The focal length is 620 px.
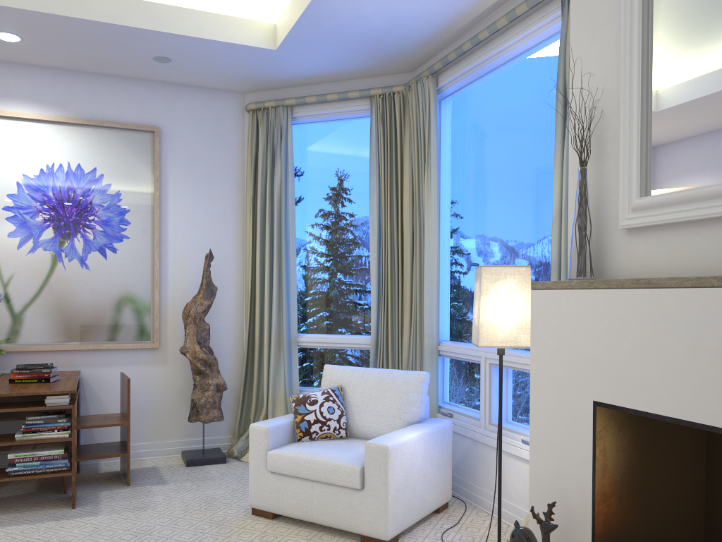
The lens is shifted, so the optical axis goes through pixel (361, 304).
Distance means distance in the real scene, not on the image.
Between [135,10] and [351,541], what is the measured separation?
2898 millimetres

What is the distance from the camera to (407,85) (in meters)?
3.82

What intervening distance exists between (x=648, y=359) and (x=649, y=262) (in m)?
0.29

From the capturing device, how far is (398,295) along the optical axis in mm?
3950

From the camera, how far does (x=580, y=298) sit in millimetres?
1871

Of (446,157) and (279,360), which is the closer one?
(446,157)

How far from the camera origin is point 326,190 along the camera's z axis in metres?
4.24

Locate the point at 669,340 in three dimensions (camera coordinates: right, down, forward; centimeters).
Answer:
(78, 9, 158)

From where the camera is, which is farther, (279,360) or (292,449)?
(279,360)

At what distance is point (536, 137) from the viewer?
2941 mm

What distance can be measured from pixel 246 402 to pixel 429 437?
1782mm

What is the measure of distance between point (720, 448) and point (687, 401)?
0.57m

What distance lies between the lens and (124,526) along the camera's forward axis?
2.92m

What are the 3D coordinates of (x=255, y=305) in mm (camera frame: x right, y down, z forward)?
(-720, 9, 4268)

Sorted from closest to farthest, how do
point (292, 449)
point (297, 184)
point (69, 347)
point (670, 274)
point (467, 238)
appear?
point (670, 274) → point (292, 449) → point (467, 238) → point (69, 347) → point (297, 184)

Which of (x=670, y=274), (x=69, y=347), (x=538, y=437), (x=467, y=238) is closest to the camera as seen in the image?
(x=670, y=274)

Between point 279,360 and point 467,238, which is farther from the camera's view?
point 279,360

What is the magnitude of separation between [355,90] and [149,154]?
4.64ft

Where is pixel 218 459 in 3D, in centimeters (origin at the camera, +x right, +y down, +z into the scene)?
(-91, 99, 401)

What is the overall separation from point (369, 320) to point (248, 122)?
1.60 m

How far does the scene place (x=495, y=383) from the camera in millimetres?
3142

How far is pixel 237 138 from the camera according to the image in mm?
4357

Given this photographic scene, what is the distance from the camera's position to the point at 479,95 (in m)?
3.38
